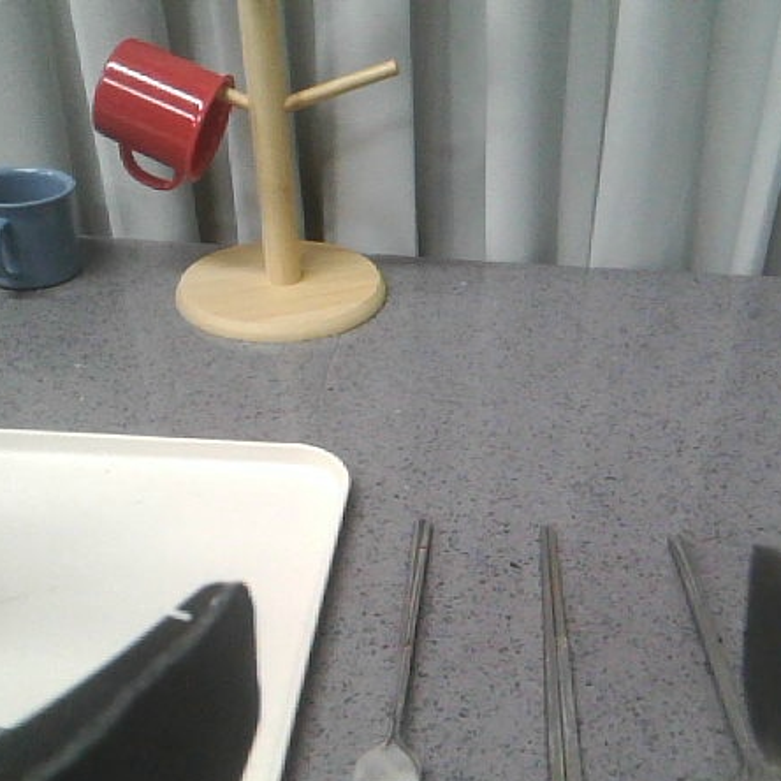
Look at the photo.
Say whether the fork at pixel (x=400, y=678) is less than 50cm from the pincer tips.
yes

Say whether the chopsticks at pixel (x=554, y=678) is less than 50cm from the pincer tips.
yes

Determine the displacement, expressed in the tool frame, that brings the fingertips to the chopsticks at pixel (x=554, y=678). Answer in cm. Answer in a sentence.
Measured from the fingertips in the tool frame, the chopsticks at pixel (x=554, y=678) lie 2cm right, 17cm down and 21cm forward.

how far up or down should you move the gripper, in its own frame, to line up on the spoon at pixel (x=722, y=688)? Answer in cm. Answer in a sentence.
The gripper's vertical error to the spoon at pixel (x=722, y=688), expressed in its own frame, is 17cm down.

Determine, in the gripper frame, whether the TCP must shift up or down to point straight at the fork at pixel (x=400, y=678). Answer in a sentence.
To aim directly at the fork at pixel (x=400, y=678), the end effector must shift, in its own frame, down.

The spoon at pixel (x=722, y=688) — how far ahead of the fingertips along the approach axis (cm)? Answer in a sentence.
Ignoring sideways offset, the spoon at pixel (x=722, y=688) is ahead of the fingertips along the gripper's axis by 21cm.

